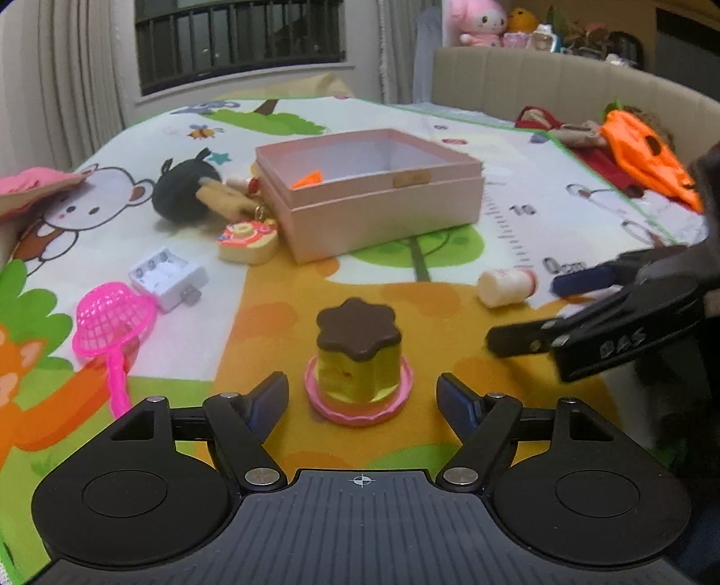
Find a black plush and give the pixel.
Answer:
(187,194)

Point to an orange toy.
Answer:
[648,153]

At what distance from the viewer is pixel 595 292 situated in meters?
0.225

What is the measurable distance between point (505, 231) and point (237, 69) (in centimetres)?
213.7

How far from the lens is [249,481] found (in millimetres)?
58

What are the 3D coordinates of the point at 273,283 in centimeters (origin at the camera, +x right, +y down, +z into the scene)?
(-7.0, -1.1, 25.8)

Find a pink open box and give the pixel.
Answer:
(383, 212)

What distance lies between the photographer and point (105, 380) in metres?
0.175

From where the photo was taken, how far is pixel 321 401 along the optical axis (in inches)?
6.10

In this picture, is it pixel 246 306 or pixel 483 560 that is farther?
pixel 246 306

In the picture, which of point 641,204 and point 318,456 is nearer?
point 318,456

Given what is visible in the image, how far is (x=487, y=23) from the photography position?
115.1 centimetres

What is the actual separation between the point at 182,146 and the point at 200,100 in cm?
158.1

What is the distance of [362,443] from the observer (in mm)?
146

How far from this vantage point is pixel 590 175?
48.9cm

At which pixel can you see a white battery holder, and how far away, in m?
[169,277], 0.245 m

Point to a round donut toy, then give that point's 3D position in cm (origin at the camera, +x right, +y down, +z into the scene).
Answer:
(248,241), at (-9.7, -4.8, 27.3)

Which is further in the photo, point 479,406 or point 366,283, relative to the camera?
point 366,283

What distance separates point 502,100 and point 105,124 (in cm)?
202.3

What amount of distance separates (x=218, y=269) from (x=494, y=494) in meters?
0.278

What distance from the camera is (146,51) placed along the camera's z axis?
4.183 ft

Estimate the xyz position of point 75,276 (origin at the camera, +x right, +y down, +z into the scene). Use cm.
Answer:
(-30.9, -2.3, 26.3)

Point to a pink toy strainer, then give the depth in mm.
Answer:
(110,324), 200 mm
